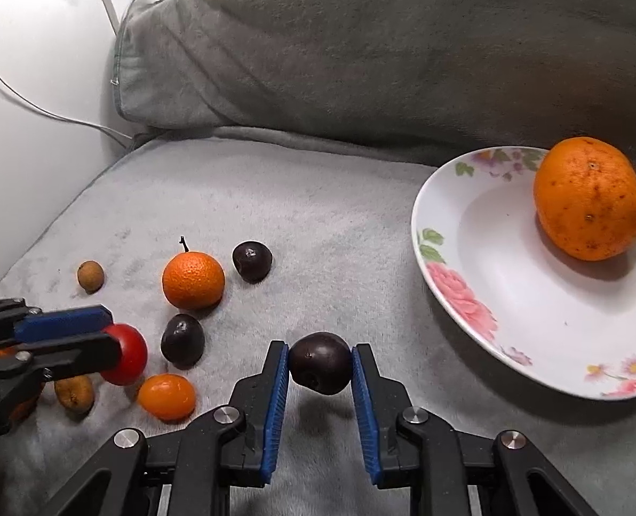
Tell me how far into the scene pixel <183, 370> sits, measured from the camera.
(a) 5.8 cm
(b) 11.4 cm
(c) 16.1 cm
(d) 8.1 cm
c

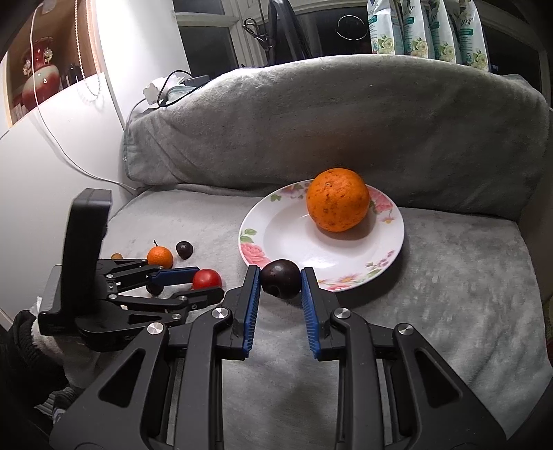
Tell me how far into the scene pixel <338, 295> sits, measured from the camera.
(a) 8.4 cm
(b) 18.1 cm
b

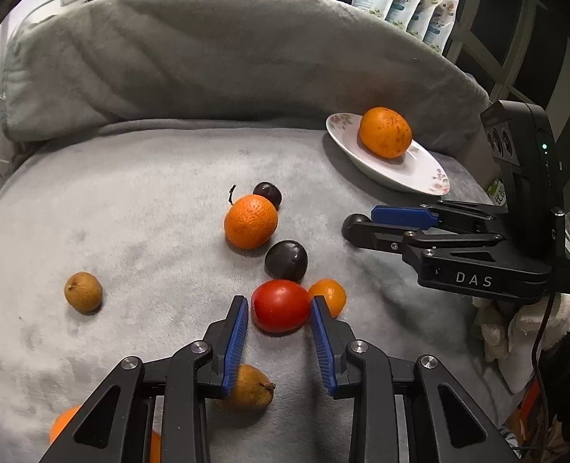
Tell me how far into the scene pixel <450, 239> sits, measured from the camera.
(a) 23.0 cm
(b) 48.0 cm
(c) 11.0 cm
c

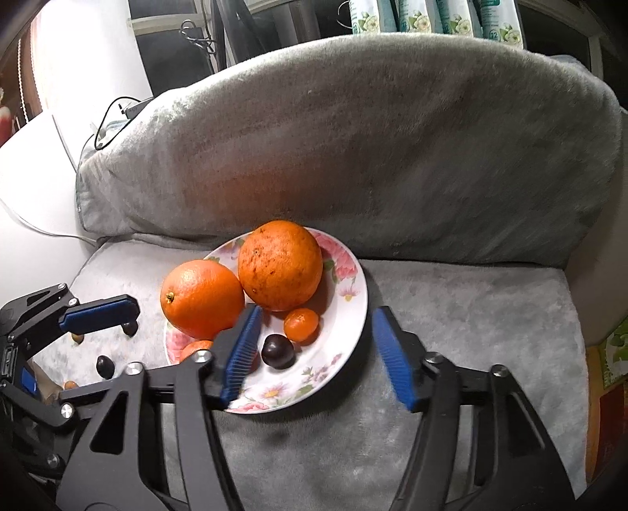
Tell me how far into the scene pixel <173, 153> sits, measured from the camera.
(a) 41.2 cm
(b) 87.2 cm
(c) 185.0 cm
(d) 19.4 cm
d

